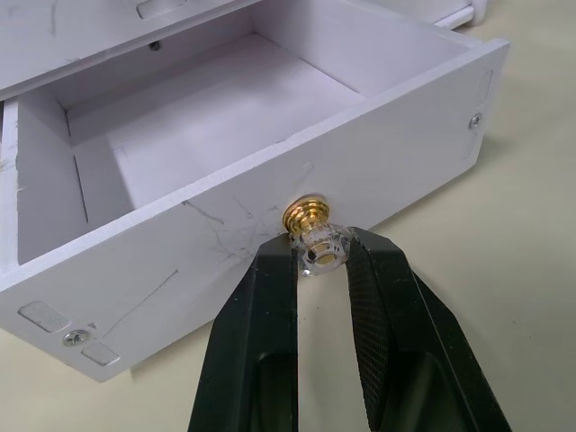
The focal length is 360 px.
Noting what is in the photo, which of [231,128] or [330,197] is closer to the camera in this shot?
[330,197]

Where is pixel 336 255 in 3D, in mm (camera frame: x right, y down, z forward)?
(12, 10, 87)

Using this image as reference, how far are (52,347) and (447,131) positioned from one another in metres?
0.123

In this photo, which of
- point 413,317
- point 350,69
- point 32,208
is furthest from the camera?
point 350,69

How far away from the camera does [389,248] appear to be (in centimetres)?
7.8

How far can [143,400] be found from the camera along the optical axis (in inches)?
4.39

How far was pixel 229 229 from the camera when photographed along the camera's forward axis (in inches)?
3.45

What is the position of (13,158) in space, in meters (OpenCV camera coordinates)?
(-0.081, -0.016, 0.103)

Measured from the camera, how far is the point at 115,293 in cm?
8.6

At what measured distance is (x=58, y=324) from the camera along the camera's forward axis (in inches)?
3.29

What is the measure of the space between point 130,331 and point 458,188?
0.429 ft

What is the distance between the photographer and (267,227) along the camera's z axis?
0.093 m

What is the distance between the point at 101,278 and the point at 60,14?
0.103m

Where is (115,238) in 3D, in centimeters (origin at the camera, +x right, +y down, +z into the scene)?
(-3.6, 0.5, 7.4)

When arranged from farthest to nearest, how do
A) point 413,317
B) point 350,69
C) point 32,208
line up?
point 350,69 → point 32,208 → point 413,317

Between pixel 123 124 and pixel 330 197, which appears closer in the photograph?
pixel 330 197

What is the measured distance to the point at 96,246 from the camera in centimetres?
7.3

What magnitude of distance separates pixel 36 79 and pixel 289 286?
0.129 metres

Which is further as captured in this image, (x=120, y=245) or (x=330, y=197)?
(x=330, y=197)

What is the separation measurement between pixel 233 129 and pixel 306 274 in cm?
10.5

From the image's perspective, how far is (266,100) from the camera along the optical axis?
18.2 centimetres

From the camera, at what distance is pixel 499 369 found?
10.0 cm
